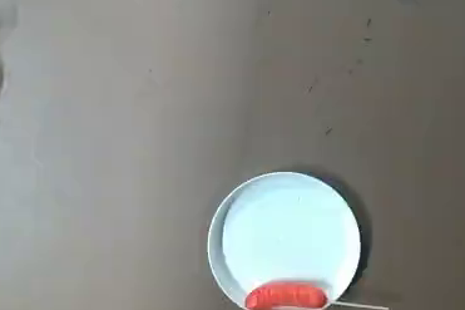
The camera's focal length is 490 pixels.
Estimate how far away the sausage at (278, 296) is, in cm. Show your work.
Physical size ≈ 9.5 cm
Edges: (245, 299), (324, 292)
Size in the image = √((324 − 245)² + (299 − 292)²) = 79 px
Depth = focal length × physical size ÷ size in the image = 490 × 9.5 ÷ 79 = 58.9 cm
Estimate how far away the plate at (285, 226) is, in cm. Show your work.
Physical size ≈ 18.3 cm
Edges: (208, 241), (360, 238)
Size in the image = √((360 − 208)² + (241 − 238)²) = 152 px
Depth = focal length × physical size ÷ size in the image = 490 × 18.3 ÷ 152 = 59.0 cm
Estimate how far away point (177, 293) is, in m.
0.610
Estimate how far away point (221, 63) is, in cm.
57.7
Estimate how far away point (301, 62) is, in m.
0.576
